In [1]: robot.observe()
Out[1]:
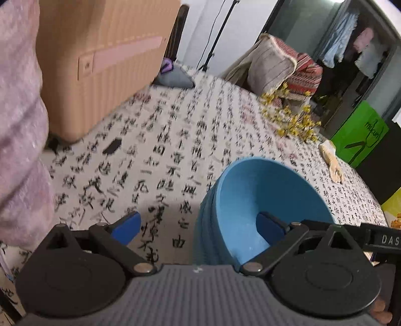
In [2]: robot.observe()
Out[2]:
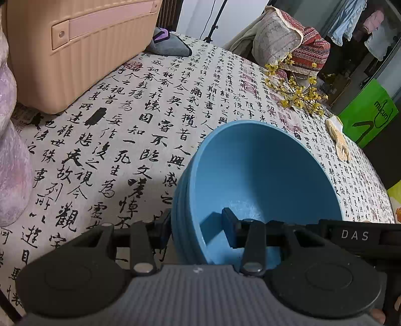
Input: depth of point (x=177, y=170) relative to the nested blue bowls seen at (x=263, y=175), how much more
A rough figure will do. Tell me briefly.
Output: 45 mm behind.
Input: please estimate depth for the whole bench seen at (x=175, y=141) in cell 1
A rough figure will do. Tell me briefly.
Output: 318 mm or so.
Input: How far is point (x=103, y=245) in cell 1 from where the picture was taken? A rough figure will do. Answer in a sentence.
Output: Its depth is about 71 mm.
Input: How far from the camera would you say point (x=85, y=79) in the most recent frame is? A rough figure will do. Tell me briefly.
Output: Estimated at 211 mm.
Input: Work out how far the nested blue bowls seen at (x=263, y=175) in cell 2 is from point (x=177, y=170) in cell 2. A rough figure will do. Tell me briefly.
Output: Best guess: 103 mm.
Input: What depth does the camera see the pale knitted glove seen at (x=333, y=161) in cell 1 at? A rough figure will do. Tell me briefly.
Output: Depth: 528 mm.
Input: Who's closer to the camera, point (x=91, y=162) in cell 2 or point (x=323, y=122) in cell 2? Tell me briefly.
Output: point (x=91, y=162) in cell 2
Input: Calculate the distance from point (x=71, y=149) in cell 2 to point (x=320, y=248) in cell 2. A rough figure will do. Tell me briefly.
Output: Roughly 250 mm.
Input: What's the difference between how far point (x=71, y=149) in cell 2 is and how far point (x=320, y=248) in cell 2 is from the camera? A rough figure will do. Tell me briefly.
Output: Just about 128 mm.
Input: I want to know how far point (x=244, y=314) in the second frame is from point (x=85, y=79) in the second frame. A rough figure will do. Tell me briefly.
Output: Roughly 295 mm in a straight line.
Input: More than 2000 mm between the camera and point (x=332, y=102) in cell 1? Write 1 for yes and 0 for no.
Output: 1
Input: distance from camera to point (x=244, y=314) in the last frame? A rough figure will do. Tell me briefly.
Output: Somewhere near 38 mm.
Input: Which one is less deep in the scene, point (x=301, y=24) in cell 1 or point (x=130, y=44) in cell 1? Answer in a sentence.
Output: I'd say point (x=130, y=44) in cell 1.
